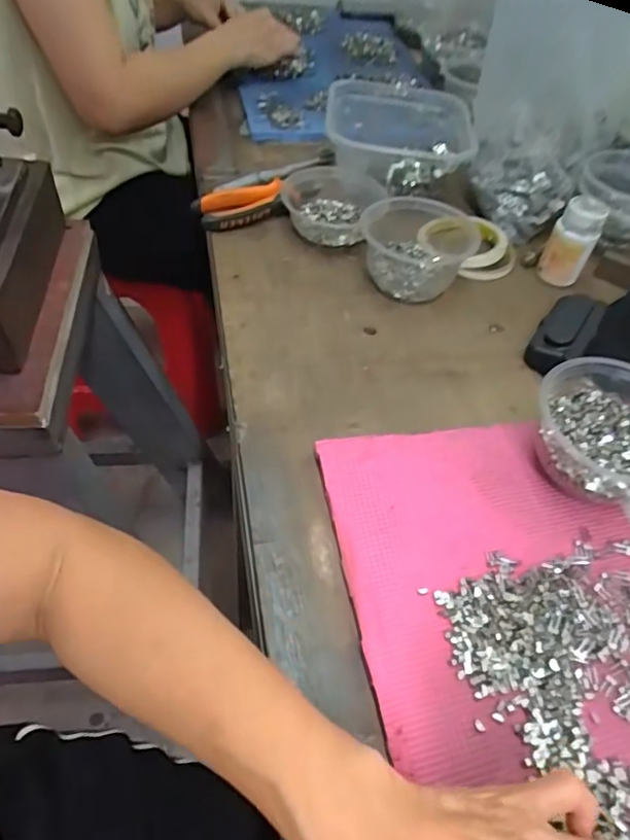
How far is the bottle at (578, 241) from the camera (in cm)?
60.2
